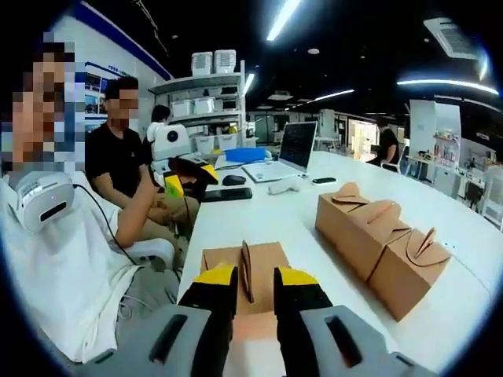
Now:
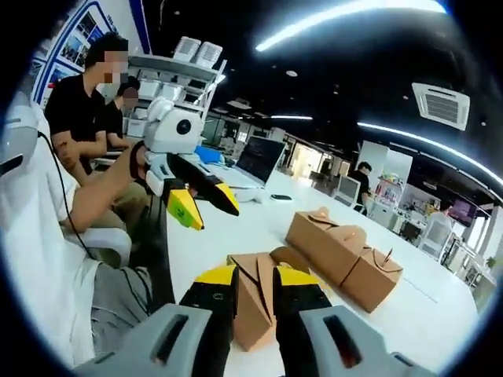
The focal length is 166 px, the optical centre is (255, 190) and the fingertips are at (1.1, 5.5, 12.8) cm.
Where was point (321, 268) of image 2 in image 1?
[347, 259]
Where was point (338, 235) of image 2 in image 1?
[362, 217]
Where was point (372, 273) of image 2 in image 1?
[402, 268]
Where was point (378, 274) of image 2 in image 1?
[408, 270]
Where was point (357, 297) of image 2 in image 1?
[384, 298]
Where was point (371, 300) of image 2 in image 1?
[400, 304]
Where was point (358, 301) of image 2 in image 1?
[386, 304]
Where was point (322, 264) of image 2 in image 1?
[348, 254]
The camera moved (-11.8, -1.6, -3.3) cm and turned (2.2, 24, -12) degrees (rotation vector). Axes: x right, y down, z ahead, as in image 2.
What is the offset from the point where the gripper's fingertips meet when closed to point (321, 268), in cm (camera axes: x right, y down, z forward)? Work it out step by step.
Same point in image 1: (347, 259)
Lens distortion: significant, but it mostly cancels in the depth
With the camera's turn undone = (347, 259) rotated by (-2.2, -24, 12) degrees = (256, 268)
Parallax in x = 256 - 321 = -65 px
Pixels from centre = 256 - 255 = 1 px
Depth = (focal length * move right - pixels from centre * move ahead) / parallax = (166 * (-11.8) - 1 * (-3.3)) / (-65) = (-1958.8 - (-3.3)) / (-65) = -1955.5 / (-65) = 30.1 cm
Right of the camera ≈ 14.1 cm
Down from the camera ≈ 16.5 cm
From the fingertips = (right, down, depth) - fingertips = (14.1, 16.5, 30.1) - (1.1, 5.5, 12.8) = (13.0, 11.0, 17.3) cm
Between the fingers? no
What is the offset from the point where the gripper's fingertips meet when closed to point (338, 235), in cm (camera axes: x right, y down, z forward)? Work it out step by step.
Same point in image 1: (362, 217)
Lens distortion: significant, but it mostly cancels in the depth
With the camera's turn undone = (362, 217) rotated by (-2.2, -24, 12) degrees = (275, 231)
Parallax in x = 275 - 338 = -63 px
Pixels from centre = 275 - 255 = 20 px
Depth = (focal length * move right - pixels from centre * move ahead) / parallax = (166 * (-11.8) - 20 * (-3.3)) / (-63) = (-1958.8 - (-66)) / (-63) = -1892.8 / (-63) = 30.0 cm
Right of the camera ≈ 17.0 cm
Down from the camera ≈ 9.3 cm
From the fingertips = (right, down, depth) - fingertips = (17.0, 9.3, 30.0) - (1.1, 5.5, 12.8) = (15.9, 3.8, 17.2) cm
Between the fingers? no
